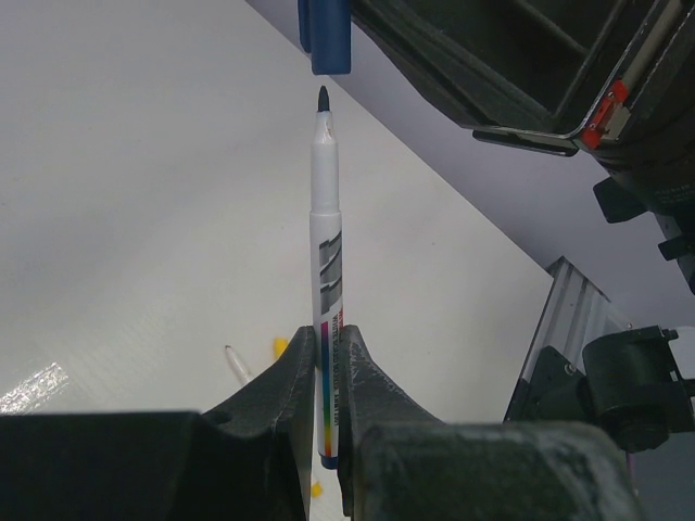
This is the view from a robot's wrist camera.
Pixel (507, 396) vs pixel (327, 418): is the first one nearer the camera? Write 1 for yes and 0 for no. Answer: 0
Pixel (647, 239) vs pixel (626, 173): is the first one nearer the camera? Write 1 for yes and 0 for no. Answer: 0
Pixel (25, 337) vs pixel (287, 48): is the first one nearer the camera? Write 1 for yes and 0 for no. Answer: 1
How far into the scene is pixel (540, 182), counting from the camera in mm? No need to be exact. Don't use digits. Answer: Six hundred sixteen millimetres
